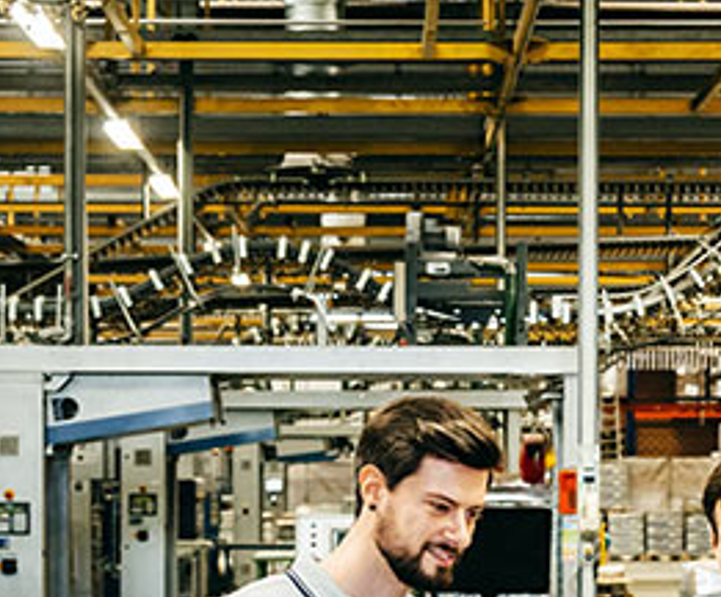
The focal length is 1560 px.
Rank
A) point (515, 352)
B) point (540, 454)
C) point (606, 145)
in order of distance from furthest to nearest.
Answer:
point (540, 454), point (606, 145), point (515, 352)

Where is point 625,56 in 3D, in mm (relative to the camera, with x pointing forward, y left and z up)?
(7547, -1265, 1145)

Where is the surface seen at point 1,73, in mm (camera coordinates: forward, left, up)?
(8925, 2011, 1253)

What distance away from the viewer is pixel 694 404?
27.4m

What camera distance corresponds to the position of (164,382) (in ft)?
22.4

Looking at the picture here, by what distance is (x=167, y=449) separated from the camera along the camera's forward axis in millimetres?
11937

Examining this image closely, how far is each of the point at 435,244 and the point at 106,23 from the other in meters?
2.00

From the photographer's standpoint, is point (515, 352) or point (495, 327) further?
point (495, 327)

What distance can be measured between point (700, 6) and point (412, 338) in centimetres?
250

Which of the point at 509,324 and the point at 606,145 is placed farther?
the point at 606,145

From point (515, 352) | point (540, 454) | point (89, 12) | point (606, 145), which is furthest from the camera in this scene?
point (540, 454)

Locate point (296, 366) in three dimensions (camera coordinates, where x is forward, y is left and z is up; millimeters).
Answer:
(6717, 273, -293)

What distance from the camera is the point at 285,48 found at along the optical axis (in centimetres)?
777

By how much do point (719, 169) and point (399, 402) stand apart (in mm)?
9722

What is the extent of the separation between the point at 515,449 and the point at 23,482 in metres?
6.85

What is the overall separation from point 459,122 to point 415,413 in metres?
7.71

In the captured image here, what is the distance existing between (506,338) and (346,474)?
51.0ft

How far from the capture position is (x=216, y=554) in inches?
697

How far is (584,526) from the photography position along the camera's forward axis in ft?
21.5

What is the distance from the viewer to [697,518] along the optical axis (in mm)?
19470

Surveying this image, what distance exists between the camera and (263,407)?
1134cm

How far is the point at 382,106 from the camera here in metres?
9.25

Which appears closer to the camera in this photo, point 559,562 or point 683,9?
point 559,562
